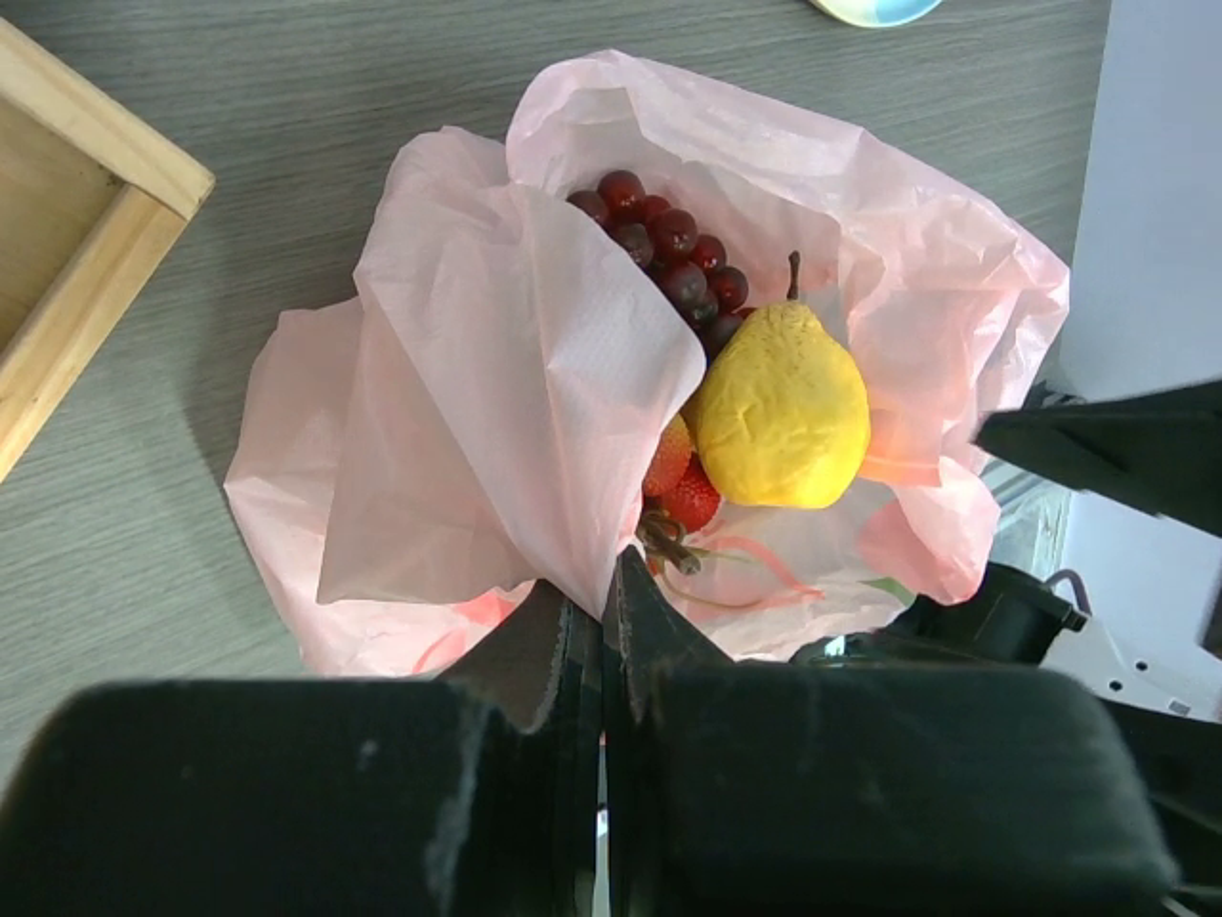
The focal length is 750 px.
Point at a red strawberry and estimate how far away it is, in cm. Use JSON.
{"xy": [673, 457], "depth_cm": 30.8}
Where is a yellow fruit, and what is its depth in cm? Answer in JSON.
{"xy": [778, 421], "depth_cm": 29.4}
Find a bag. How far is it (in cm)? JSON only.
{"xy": [451, 428], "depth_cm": 14.1}
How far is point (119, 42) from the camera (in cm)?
24.1
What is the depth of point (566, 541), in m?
0.123
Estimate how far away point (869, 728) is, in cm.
3.2
